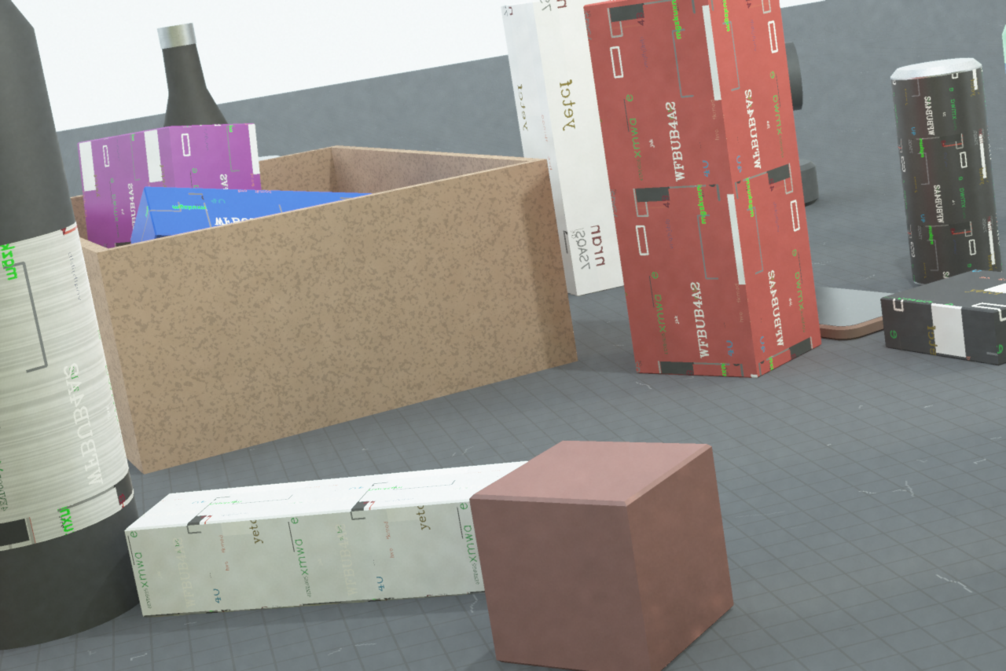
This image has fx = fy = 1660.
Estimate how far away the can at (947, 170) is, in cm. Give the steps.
Actual size ~ 5.2 cm
Edge pixels: (902, 176), (991, 166)
Size in pixels = sqrt((991 - 902)**2 + (176 - 166)**2) = 90 px
Distance from the camera = focal length * actual size / size in pixels = 1660 * 5.2 / 90 = 95.9 cm
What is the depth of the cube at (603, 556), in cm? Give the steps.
Actual size ~ 8.3 cm
Edge pixels: (481, 573), (724, 540)
Size in pixels = sqrt((724 - 481)**2 + (573 - 540)**2) = 245 px
Distance from the camera = focal length * actual size / size in pixels = 1660 * 8.3 / 245 = 56.2 cm
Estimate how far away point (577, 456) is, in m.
0.568
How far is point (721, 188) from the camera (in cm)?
85.3
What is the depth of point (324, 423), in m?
0.915
